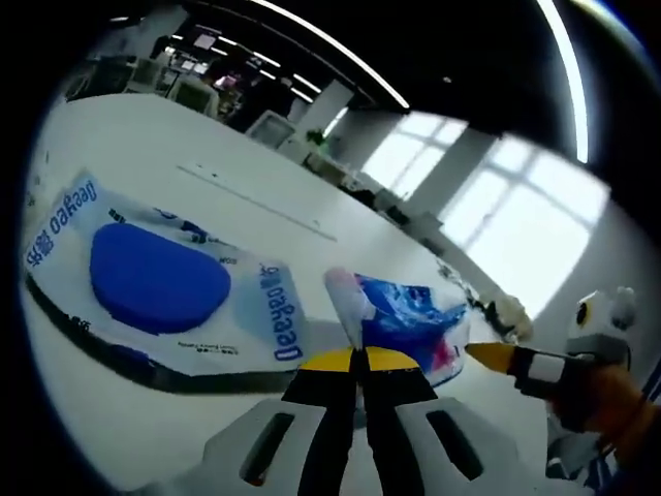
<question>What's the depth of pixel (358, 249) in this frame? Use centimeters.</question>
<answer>The camera is 42.5 centimeters from pixel (358, 249).</answer>
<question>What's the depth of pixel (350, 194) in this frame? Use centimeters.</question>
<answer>The camera is 258.5 centimeters from pixel (350, 194).</answer>
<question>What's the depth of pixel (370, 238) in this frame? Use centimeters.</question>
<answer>The camera is 56.8 centimeters from pixel (370, 238).</answer>
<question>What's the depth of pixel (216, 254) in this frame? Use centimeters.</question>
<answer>The camera is 14.5 centimeters from pixel (216, 254).</answer>
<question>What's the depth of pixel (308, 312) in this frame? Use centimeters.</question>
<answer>The camera is 18.5 centimeters from pixel (308, 312).</answer>
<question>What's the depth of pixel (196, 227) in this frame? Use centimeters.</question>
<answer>The camera is 15.1 centimeters from pixel (196, 227).</answer>
